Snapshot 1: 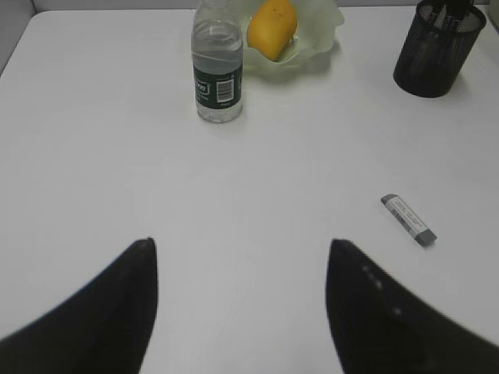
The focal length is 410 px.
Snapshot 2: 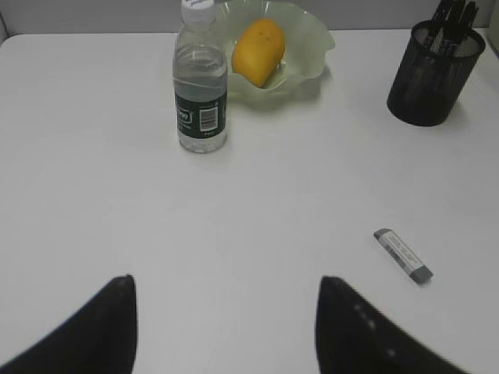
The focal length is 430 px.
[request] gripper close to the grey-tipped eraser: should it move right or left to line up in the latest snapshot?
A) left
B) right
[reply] B)
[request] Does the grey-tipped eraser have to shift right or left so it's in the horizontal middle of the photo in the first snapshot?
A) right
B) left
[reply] B)
